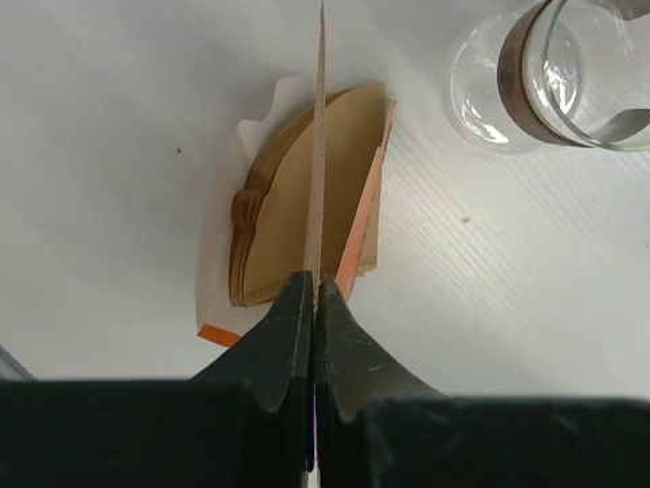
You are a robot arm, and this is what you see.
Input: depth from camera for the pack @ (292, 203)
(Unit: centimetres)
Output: ~26.2 centimetres.
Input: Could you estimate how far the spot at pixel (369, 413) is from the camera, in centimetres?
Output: ~3.6 centimetres.
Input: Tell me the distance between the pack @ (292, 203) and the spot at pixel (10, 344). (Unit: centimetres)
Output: ~24.9 centimetres.
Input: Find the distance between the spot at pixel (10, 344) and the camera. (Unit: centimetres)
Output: ~36.5 centimetres.
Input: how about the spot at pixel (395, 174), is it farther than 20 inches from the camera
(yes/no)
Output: No.
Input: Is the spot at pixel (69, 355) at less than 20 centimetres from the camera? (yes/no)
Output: No.
